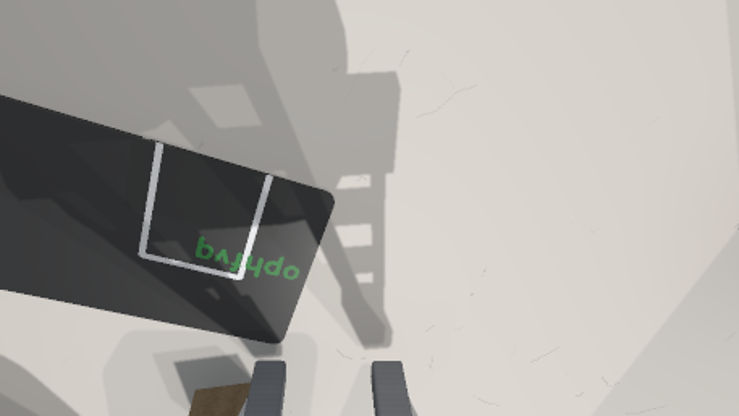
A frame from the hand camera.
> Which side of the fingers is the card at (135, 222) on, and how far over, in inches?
left: 2.0
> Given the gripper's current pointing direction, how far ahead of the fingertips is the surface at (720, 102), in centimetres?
1.3
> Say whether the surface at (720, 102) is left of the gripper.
no
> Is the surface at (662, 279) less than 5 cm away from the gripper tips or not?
no
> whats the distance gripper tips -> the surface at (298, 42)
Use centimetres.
9.3
